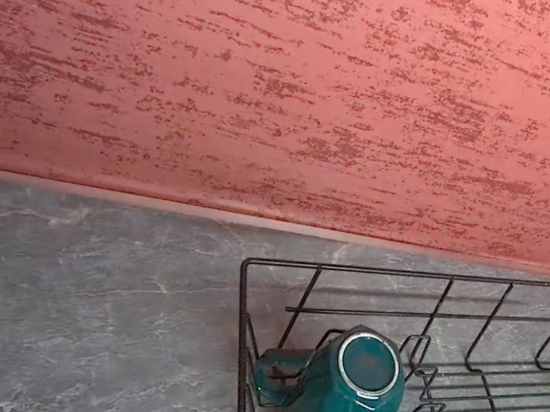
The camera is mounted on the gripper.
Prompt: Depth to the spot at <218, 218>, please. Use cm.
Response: 61.2

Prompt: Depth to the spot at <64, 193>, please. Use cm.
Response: 58.7

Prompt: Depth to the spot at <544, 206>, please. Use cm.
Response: 62.6

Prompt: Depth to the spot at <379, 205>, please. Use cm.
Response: 63.6

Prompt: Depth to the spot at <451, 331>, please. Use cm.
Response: 58.7

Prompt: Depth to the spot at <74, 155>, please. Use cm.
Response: 59.8

